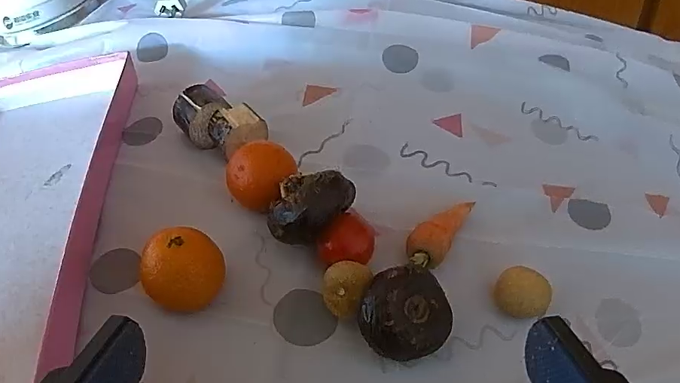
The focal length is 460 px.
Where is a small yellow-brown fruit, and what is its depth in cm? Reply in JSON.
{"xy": [346, 289], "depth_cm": 20.6}
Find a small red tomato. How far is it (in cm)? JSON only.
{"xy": [346, 240], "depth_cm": 22.6}
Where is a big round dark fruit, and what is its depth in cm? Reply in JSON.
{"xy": [405, 311], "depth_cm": 19.1}
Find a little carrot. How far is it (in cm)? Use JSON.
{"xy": [440, 231], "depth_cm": 23.8}
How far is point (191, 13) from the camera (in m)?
0.471
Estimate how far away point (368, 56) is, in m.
0.393
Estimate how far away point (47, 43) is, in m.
0.436
